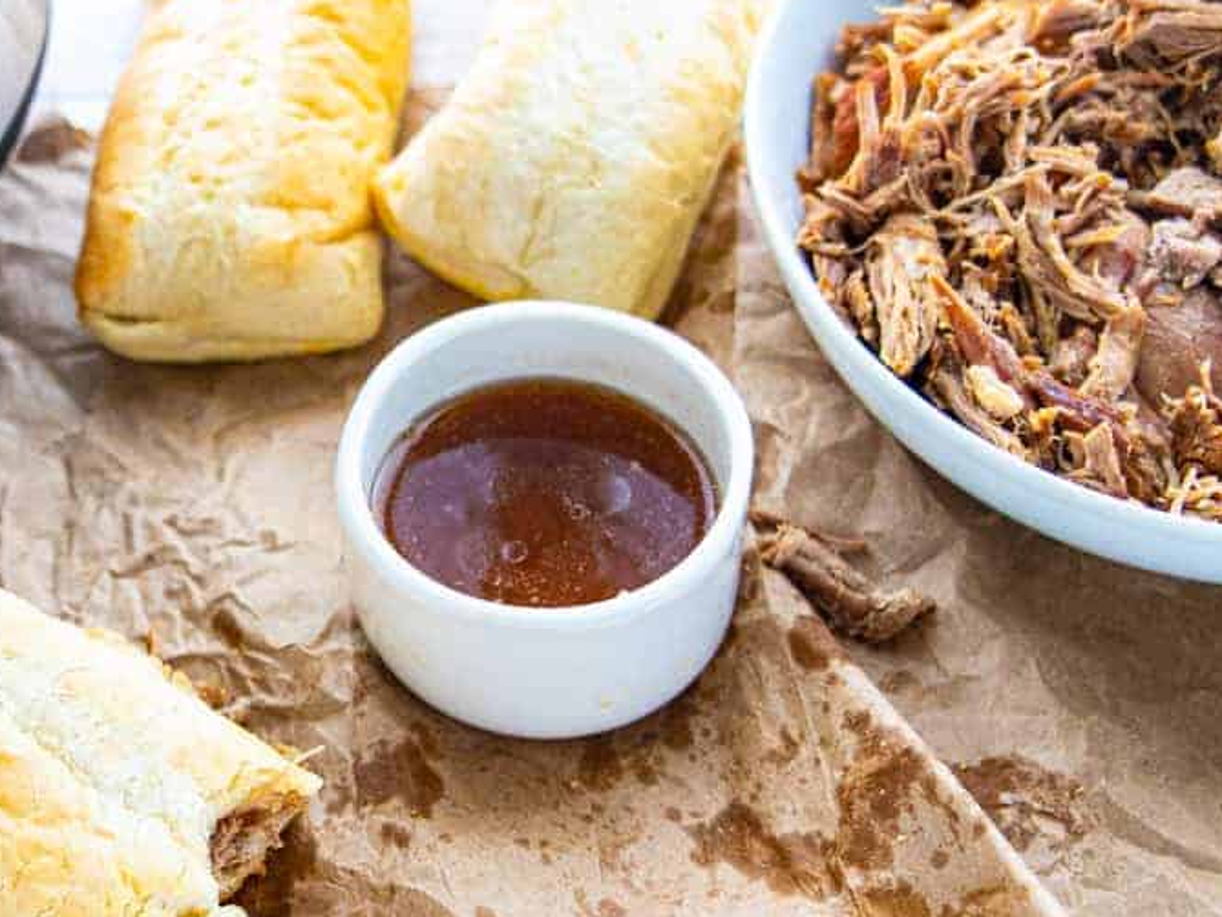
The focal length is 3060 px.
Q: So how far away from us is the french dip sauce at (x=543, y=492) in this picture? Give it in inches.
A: Approx. 26.3 in.
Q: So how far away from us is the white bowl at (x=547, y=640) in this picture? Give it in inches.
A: Approx. 24.7 in.
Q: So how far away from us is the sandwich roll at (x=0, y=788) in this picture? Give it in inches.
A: Approx. 24.1 in.
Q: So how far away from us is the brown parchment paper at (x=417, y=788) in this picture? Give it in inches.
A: Approx. 25.9 in.
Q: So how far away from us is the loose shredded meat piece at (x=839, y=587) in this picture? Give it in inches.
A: Approx. 26.4 in.
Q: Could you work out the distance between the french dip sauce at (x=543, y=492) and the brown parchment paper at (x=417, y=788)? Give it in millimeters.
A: Approx. 70 mm.
